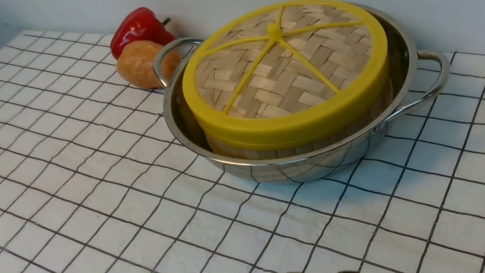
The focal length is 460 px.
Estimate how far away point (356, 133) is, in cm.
42.0
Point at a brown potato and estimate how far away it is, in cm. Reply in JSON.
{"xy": [134, 61], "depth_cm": 63.6}
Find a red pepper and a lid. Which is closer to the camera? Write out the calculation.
Red pepper: pixel (141, 27), depth ≈ 67.6 cm
Lid: pixel (286, 72), depth ≈ 45.2 cm
Depths: 45.2 < 67.6
Answer: lid
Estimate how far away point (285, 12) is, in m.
0.522
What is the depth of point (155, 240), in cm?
49.7
